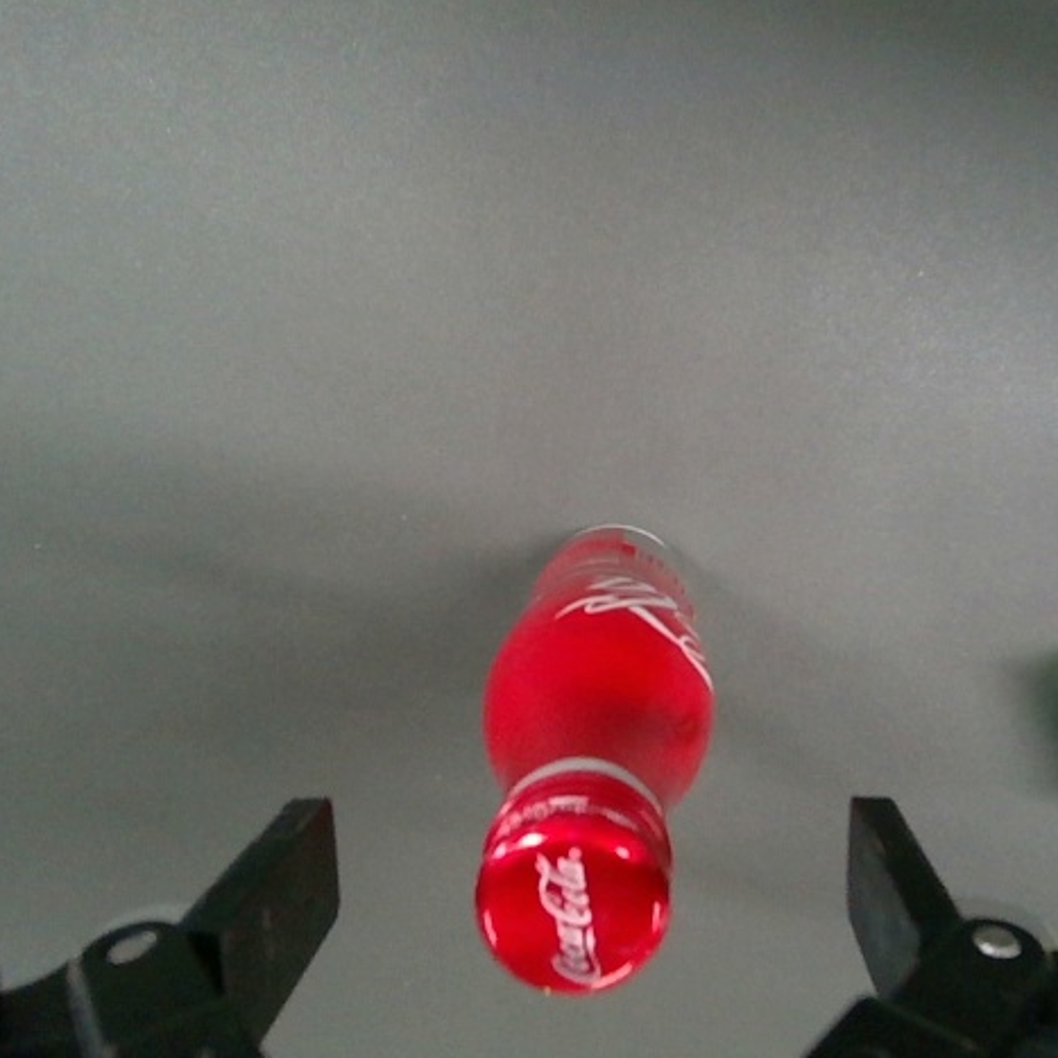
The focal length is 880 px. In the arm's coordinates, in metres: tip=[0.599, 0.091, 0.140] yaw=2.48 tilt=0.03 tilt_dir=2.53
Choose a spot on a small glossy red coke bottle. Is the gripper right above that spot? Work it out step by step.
Small glossy red coke bottle: at (590, 730)
Where the gripper would land: (583, 814)
Offset right in the picture ≈ 0.001 m
Offset up in the picture ≈ 0.015 m
Picture right, in the arm's axes = (cos(yaw), sin(yaw)) = (cos(2.48), sin(2.48)) = (-0.789, 0.614)
Picture up, in the arm's axes = (-sin(yaw), cos(yaw)) = (-0.614, -0.789)
Move = offset right × picture right + offset up × picture up = 0.001 × (-0.789, 0.614) + 0.015 × (-0.614, -0.789) = (-0.010, -0.011) m
New position = tip + move = (0.599, 0.091) + (-0.010, -0.011) = (0.589, 0.080) m
Length of the move = √((-0.010)² + (-0.011)²) = 0.015 m
Lined up (within 0.02 m)? 0.015 < 0.02, so yes
